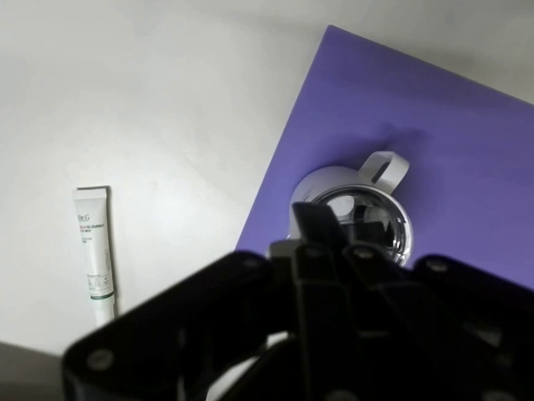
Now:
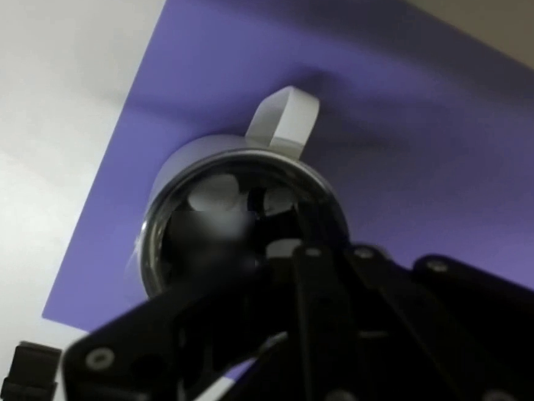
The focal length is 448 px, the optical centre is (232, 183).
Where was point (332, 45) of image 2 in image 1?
[415, 105]
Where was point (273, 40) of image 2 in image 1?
[373, 104]
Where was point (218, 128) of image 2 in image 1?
[336, 161]
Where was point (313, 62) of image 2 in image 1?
[401, 117]
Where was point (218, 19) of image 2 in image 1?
[336, 93]
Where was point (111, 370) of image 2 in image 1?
on the gripper
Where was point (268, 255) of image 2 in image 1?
moved
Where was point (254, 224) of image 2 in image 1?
[361, 225]
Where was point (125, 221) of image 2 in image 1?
[275, 220]
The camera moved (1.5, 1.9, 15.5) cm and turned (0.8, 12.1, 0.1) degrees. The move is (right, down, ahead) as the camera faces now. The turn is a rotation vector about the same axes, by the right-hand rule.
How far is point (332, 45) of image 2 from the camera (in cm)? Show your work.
Same point in image 1: (415, 105)
Lens distortion: small
With the camera's turn undone = (415, 105) rotated by (-0.8, -12.1, -0.1) degrees = (312, 116)
Disparity in y = 116 - 45 = 71 px
Pixels from centre = 116 - 183 = -67 px
Depth = (focal length · move down - pixels from centre · move ahead) / disparity = (448 · 1.9 - (-67) · 15.5) / 71 = (851.2 - (-1038.5)) / 71 = 1889.7 / 71 = 26.6 cm
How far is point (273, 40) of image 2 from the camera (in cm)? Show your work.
Same point in image 1: (373, 104)
Lens distortion: small
With the camera's turn undone = (373, 104) rotated by (-0.8, -12.1, -0.1) degrees = (274, 113)
Disparity in y = 113 - 40 = 73 px
Pixels from centre = 113 - 183 = -70 px
Depth = (focal length · move down - pixels from centre · move ahead) / disparity = (448 · 1.9 - (-70) · 15.5) / 73 = (851.2 - (-1085)) / 73 = 1936.2 / 73 = 26.5 cm
